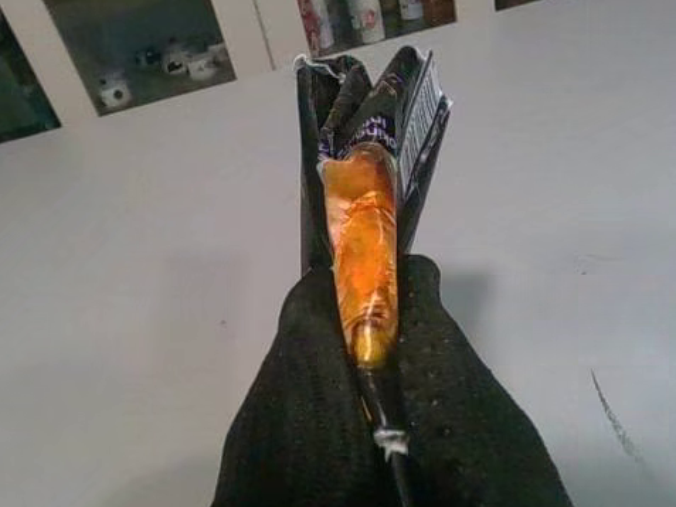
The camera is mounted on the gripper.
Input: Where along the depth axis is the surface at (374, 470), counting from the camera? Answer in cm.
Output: Estimated at 6.2 centimeters.
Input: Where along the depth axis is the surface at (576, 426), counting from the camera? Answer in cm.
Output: Estimated at 16.3 centimeters.
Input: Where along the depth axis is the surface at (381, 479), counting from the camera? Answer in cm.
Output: Estimated at 6.3 centimeters.
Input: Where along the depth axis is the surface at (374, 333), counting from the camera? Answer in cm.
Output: Estimated at 7.2 centimeters.
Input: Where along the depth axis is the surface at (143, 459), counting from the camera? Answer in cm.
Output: Estimated at 18.9 centimeters.
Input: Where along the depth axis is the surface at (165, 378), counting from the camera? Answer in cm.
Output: Estimated at 21.9 centimeters.
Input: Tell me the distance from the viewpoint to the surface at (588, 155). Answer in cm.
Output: Somewhere near 27.7 centimeters.
